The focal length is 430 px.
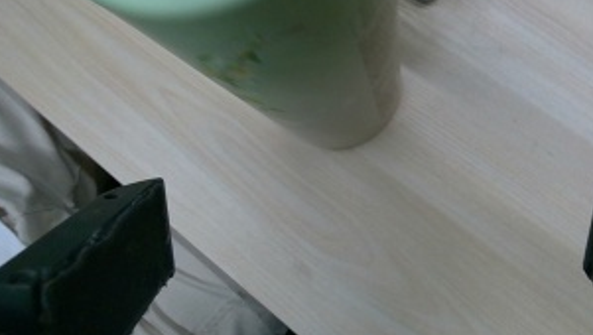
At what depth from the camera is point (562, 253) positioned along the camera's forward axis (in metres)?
0.218

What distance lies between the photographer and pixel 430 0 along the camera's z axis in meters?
0.247

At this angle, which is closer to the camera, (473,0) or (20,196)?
(473,0)

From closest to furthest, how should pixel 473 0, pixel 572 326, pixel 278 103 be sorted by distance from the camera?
pixel 278 103 < pixel 572 326 < pixel 473 0

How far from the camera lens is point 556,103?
22.7 cm

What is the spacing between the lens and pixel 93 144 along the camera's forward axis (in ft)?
0.982

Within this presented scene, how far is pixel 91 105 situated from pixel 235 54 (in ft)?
0.777

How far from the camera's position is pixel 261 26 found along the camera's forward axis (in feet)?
0.298

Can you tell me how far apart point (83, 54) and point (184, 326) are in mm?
204

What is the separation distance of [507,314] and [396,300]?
0.197ft

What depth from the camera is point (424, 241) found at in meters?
0.237

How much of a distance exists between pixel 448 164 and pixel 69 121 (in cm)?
25.1

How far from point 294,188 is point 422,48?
114mm

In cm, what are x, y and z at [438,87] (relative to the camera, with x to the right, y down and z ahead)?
(8.4, -4.7, 24.5)

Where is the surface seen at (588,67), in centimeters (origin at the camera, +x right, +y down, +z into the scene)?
(16.4, -5.6, 22.4)

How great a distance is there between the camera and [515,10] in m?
0.238

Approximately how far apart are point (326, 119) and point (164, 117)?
149mm

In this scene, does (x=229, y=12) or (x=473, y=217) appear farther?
(x=473, y=217)

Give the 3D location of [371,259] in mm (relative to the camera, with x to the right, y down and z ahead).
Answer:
(44, 53, 244)

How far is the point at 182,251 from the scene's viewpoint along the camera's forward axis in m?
0.324

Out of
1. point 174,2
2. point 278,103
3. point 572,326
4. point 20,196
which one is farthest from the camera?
point 20,196

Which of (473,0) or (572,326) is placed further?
(473,0)

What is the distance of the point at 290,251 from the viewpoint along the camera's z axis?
25.7 centimetres
